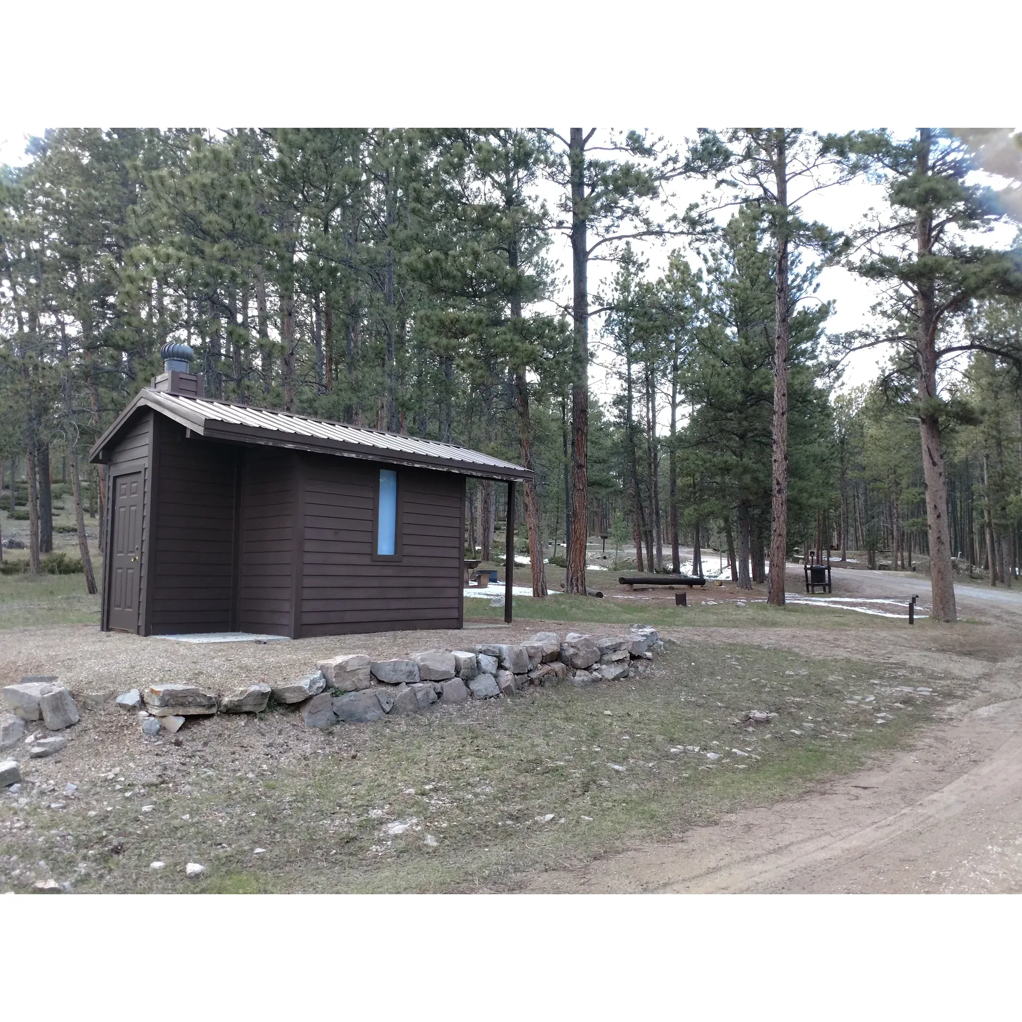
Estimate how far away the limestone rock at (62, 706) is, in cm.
539.5
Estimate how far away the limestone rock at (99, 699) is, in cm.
572.3
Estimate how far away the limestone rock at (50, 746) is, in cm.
509.8
